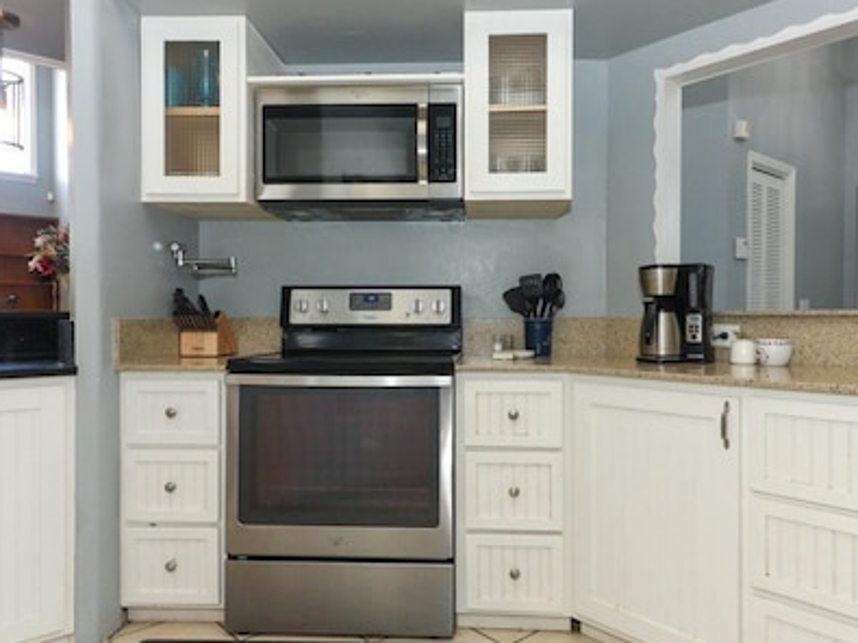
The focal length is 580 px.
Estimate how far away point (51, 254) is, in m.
2.46
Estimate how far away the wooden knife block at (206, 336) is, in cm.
237.7
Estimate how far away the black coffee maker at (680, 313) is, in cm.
202.7
